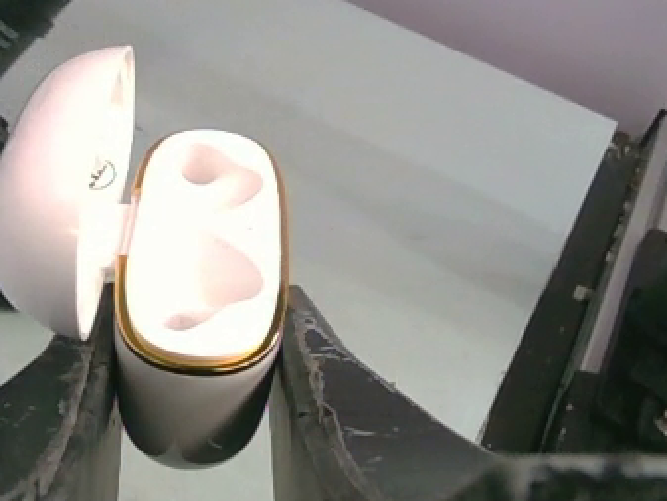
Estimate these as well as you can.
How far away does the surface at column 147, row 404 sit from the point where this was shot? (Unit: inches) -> The surface at column 147, row 404 sits about 4.2 in away.
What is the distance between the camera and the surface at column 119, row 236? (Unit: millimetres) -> Roughly 118 mm from the viewpoint.
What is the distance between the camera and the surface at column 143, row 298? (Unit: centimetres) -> Roughly 10.7 cm.
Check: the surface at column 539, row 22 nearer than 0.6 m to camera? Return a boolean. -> False
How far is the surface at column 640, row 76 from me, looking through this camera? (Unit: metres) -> Roughly 0.766 m.
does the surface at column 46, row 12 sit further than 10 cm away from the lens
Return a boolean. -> True
